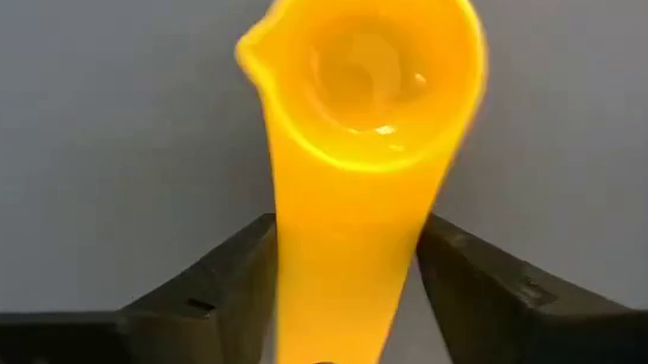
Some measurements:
i need the depth for the point at (516, 296)
A: 0.26 meters
B: 0.13 meters
C: 0.06 meters
Answer: C
If I'm looking through this camera, how far away is the point at (398, 277)?
A: 0.05 meters
B: 0.10 meters
C: 0.20 meters
D: 0.03 meters
Answer: B
what is distance between the point at (516, 296) and the point at (398, 277)
A: 0.04 meters
B: 0.07 meters
Answer: A
Give me the range from the camera to the point at (102, 293).
A: 0.07 meters
B: 0.14 meters
Answer: B
what depth is the point at (302, 223) at
A: 0.15 meters
B: 0.09 meters
Answer: B
distance camera the point at (617, 121)
A: 0.12 meters
B: 0.19 meters
Answer: A
For the point at (368, 207) and the point at (551, 73), which is farther from the camera?
A: the point at (368, 207)
B: the point at (551, 73)
Answer: B
